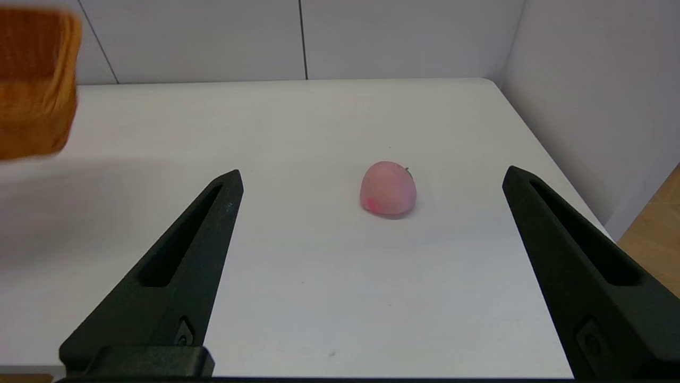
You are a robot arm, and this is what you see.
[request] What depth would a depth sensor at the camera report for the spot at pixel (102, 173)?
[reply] Approximately 50.1cm
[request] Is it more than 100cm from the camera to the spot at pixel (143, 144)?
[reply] No
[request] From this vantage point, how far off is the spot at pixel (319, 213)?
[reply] Approximately 41.2cm
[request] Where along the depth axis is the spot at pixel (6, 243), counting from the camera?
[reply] Approximately 40.4cm
